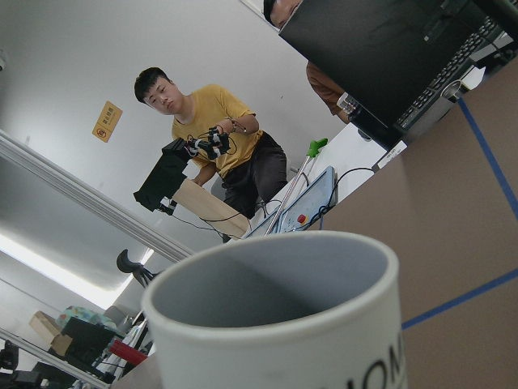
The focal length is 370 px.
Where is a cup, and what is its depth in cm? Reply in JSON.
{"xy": [292, 309], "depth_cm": 16.5}
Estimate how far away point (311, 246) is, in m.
0.155
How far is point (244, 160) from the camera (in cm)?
214.8
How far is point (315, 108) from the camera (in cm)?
280.6
